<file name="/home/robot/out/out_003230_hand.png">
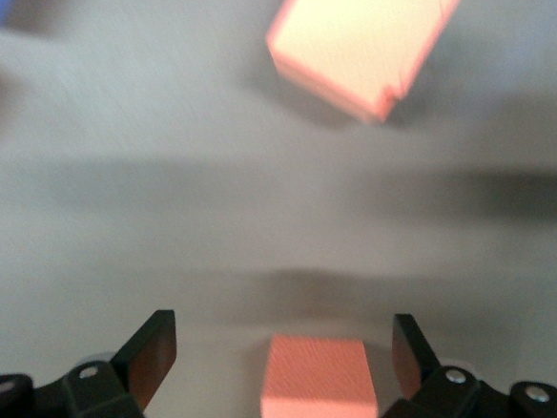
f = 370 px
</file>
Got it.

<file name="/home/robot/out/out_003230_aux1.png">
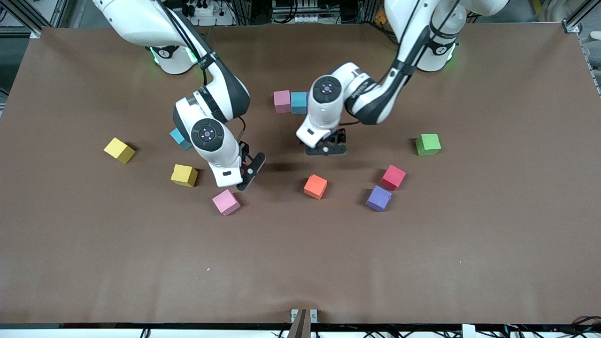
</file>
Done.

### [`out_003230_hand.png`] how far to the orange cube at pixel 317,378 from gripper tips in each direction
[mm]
right 15; down 48; forward 43

